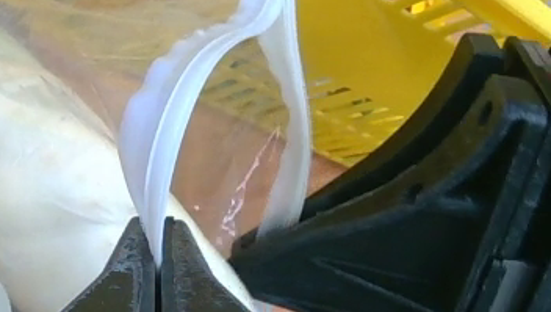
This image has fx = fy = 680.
Operator: What is the depth value of the spot at pixel (540, 190)? Reply in plain English.
Robot: Relative to the camera, the spot at pixel (540, 190) sits at a depth of 0.200 m.
Operator: What is the depth value of the spot at pixel (511, 94)? Reply in plain English.
Robot: Relative to the camera, the spot at pixel (511, 94) sits at a depth of 0.197 m.
Operator: What is the depth value of the spot at pixel (543, 61)? Reply in plain English.
Robot: Relative to the camera, the spot at pixel (543, 61) sits at a depth of 0.220 m.
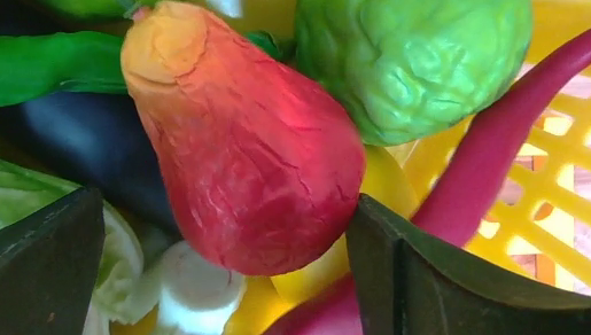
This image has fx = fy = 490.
Operator: What is the depth value of the spot at pixel (117, 301)? Reply in plain English.
Robot: Relative to the camera, the spot at pixel (117, 301) sits at a depth of 0.152 m.
Operator: What is the depth value of the spot at pixel (111, 172)? Reply in plain English.
Robot: Relative to the camera, the spot at pixel (111, 172) sits at a depth of 0.149 m.
Operator: What is the depth value of the spot at pixel (466, 257)? Reply in plain English.
Robot: Relative to the camera, the spot at pixel (466, 257) sits at a depth of 0.096 m.
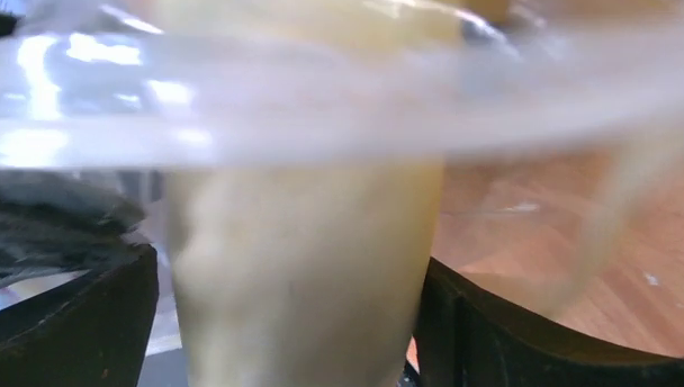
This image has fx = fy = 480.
Operator: What is the depth value of the spot at pixel (405, 260)? Reply in plain English.
Robot: Relative to the camera, the spot at pixel (405, 260) sits at a depth of 0.118 m.
Operator: What is the depth value of the spot at pixel (384, 231)? Reply in plain English.
Robot: Relative to the camera, the spot at pixel (384, 231) sits at a depth of 0.114 m.
Operator: What is the depth value of the spot at pixel (477, 240)? Reply in plain English.
Robot: Relative to the camera, the spot at pixel (477, 240) sits at a depth of 0.276 m.
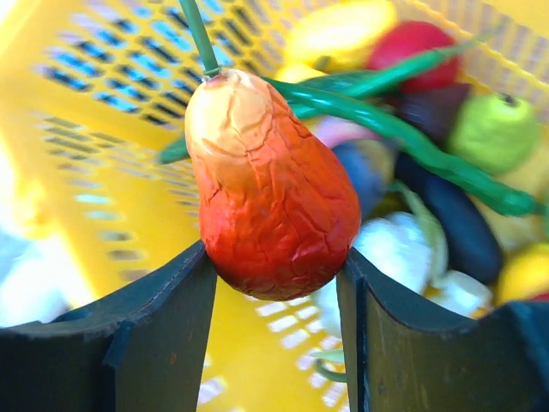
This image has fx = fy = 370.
Operator: What is the depth value of the spot at pixel (11, 159)? Reply in plain English.
Robot: Relative to the camera, the spot at pixel (11, 159) sits at a depth of 0.225 m.
Operator: What is the depth value of the spot at pixel (190, 79)? Reply in plain English.
Robot: Relative to the camera, the spot at pixel (190, 79) sits at a depth of 0.356 m.
Operator: What is the depth value of the spot at pixel (391, 199)? Reply in plain English.
Robot: Relative to the camera, the spot at pixel (391, 199) sits at a depth of 0.289 m.
